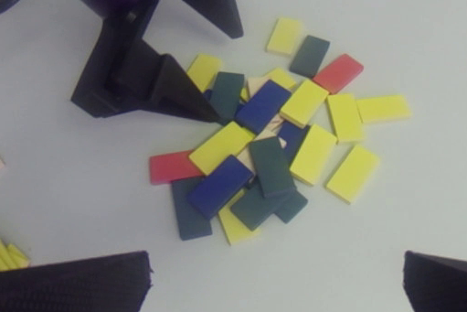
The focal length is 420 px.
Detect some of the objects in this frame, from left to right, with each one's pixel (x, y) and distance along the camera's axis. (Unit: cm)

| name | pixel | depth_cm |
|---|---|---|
| red block | [165, 168] | 28.6 |
| yellow block | [204, 68] | 33.0 |
| blue block | [212, 193] | 27.0 |
| yellow block | [232, 138] | 29.2 |
| yellow block | [235, 231] | 26.6 |
| dark green block | [252, 209] | 26.8 |
| blue block | [257, 112] | 29.8 |
| dark green block | [270, 163] | 27.9 |
| yellow block | [286, 35] | 35.0 |
| dark green block | [294, 203] | 27.6 |
| yellow block | [303, 102] | 31.0 |
| dark green block | [307, 60] | 33.7 |
| yellow block | [308, 163] | 28.7 |
| yellow block | [343, 111] | 31.3 |
| red block | [344, 69] | 33.4 |
| yellow block | [358, 165] | 29.1 |
| yellow block | [393, 107] | 31.7 |

